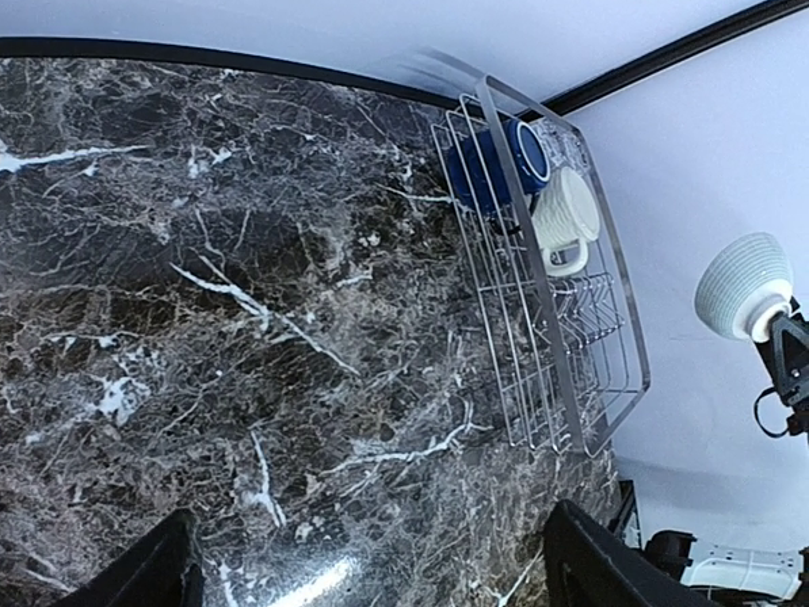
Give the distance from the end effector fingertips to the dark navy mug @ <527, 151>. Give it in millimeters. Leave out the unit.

444

